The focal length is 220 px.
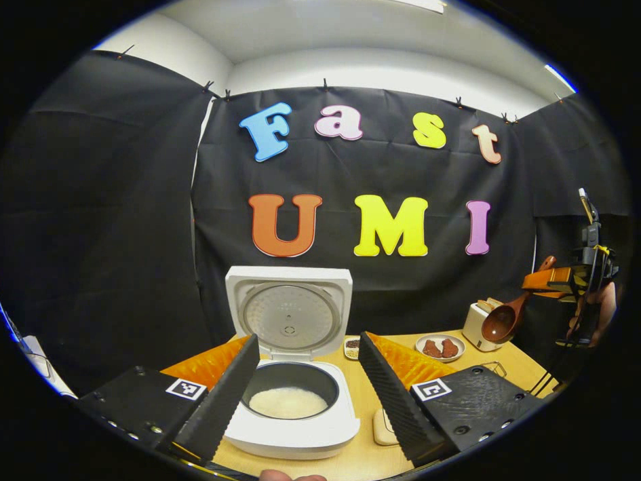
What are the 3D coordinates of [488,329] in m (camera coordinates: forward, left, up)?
(0.514, -0.577, -0.341)

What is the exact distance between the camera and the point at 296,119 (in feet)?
2.942

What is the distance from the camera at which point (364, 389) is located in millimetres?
444

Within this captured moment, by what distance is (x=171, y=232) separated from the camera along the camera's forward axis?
77.8 centimetres

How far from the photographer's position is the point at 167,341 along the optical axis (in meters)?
0.678

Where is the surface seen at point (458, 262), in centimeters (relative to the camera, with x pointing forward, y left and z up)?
(83.7, -62.9, -11.2)

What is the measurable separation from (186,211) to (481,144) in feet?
4.840

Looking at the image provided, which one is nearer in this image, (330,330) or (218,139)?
(330,330)

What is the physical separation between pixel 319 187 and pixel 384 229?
0.352m

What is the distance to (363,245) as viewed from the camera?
3.029ft

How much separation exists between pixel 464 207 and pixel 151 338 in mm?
1523

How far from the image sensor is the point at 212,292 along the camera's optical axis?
0.944m

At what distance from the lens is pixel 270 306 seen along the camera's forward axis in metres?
0.390

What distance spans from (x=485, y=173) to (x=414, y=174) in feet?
1.259

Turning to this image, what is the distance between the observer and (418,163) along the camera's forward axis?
0.864m

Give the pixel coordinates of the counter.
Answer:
(372, 457)

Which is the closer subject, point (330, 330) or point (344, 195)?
point (330, 330)

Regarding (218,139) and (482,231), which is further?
(218,139)
